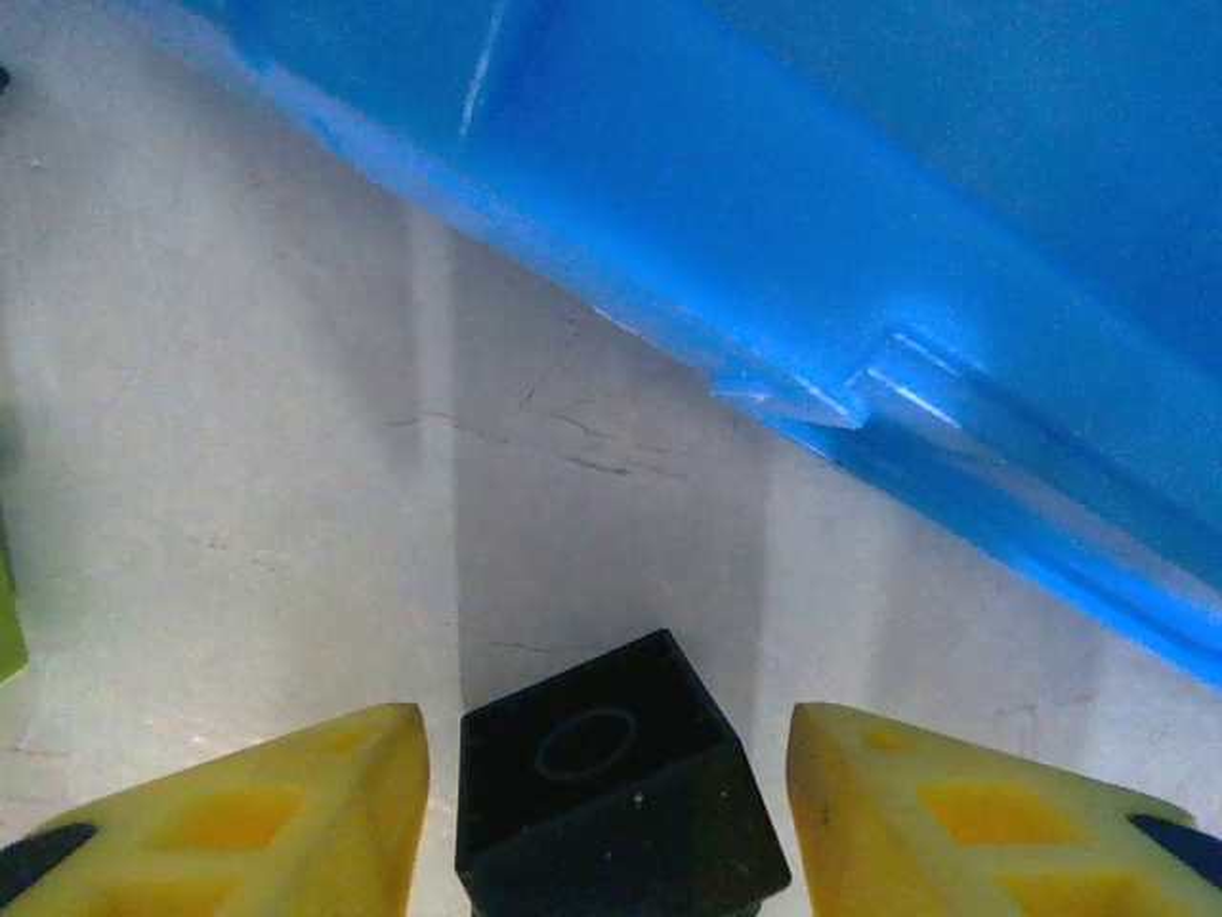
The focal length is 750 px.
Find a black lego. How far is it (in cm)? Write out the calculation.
Pixel: (621, 803)
Edge pixels: (456, 871), (744, 758)
Size in pixels = √((744 - 456)² + (871 - 758)²) = 309 px
Actual size ≈ 3.1 cm
Distance from the camera = focal length · actual size / size in pixels = 750 · 3.1 / 309 = 7.5 cm
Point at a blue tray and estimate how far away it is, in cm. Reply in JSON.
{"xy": [860, 211], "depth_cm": 4.4}
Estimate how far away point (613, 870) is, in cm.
7.6
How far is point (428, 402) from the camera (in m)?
0.097
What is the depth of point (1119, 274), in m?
0.106
